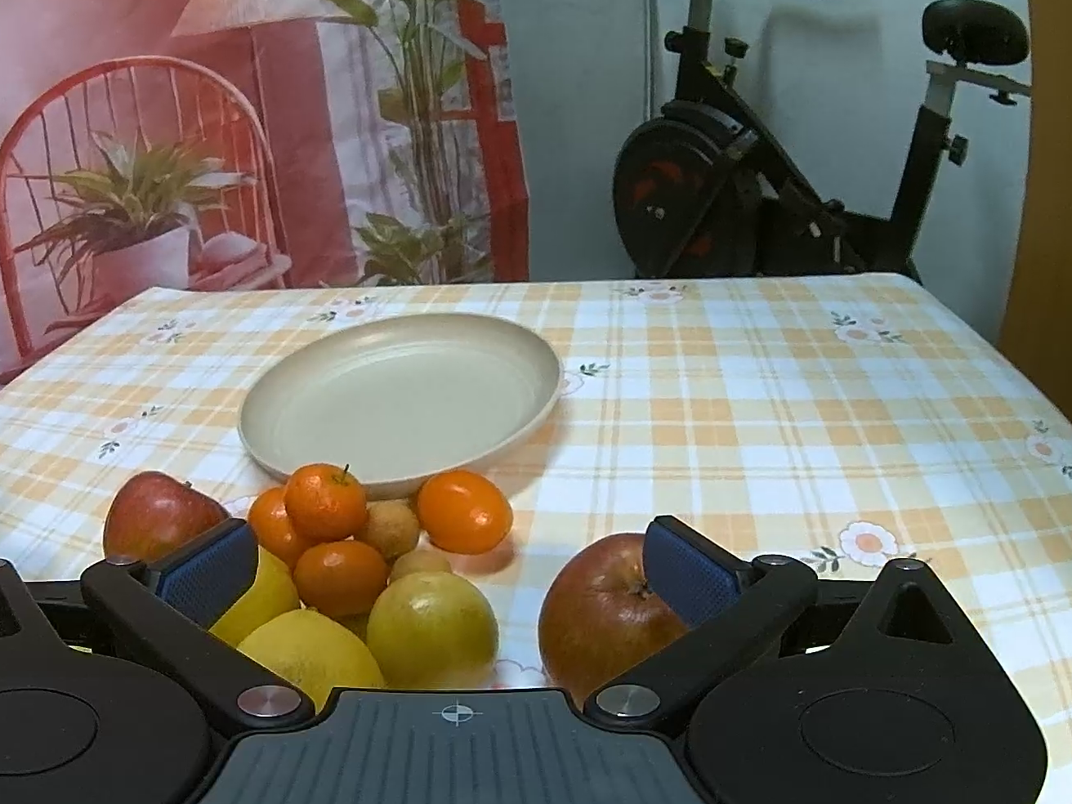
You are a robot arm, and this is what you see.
1. Would light from a torch held at the small red apple seen at column 602, row 621 have to travel right or left across the picture to reach the yellow fruit seen at column 430, row 636?
[A] right
[B] left
B
2. If the items were listed from top to bottom as they appear in the image, would the yellow fruit seen at column 430, row 636 come before the orange fruit seen at column 466, row 514?
[A] yes
[B] no
B
3. Which of the yellow fruit seen at column 430, row 636 or the small red apple seen at column 602, row 621 would a right-to-left scan of the image pass over first?
[A] the yellow fruit
[B] the small red apple
B
